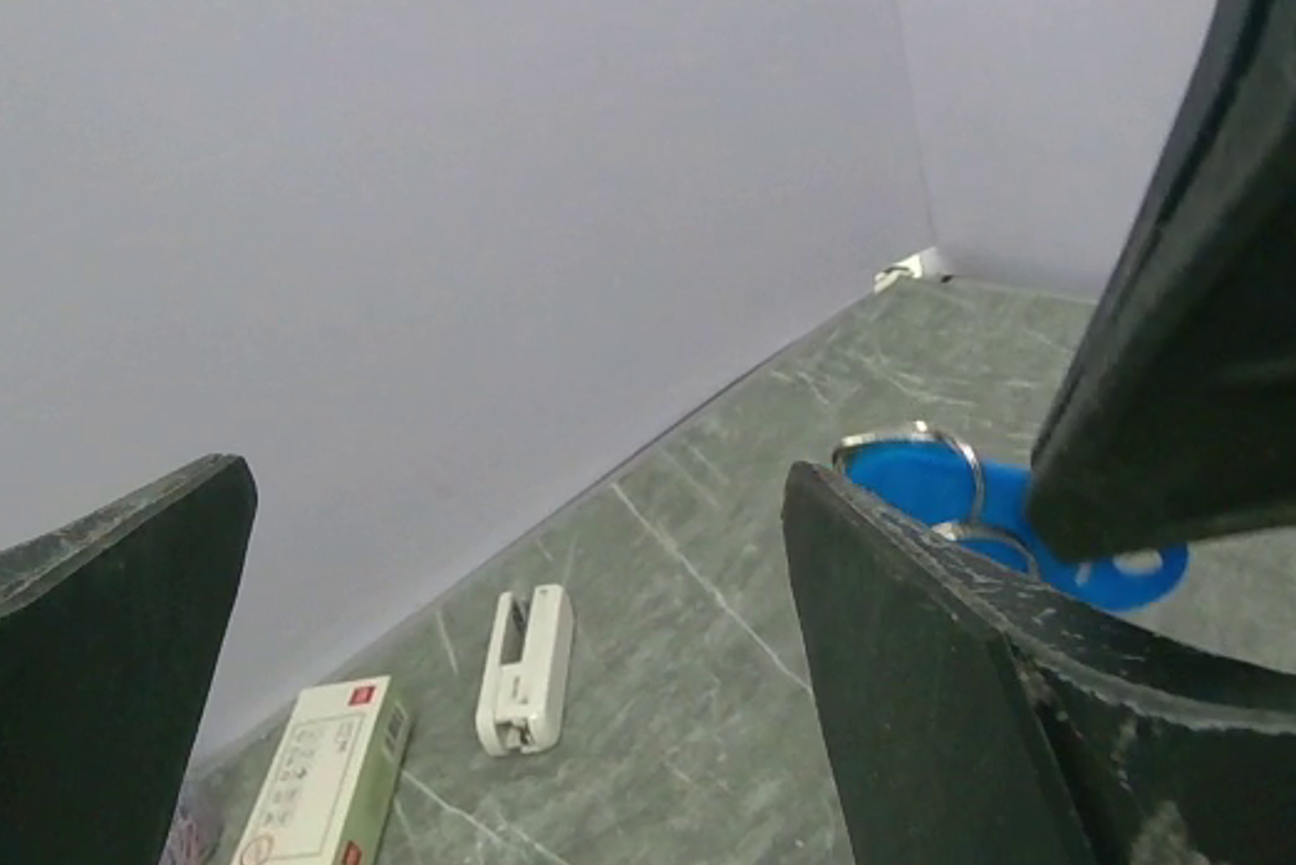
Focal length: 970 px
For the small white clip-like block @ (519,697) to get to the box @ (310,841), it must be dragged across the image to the left.
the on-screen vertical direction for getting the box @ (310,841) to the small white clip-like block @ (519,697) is up
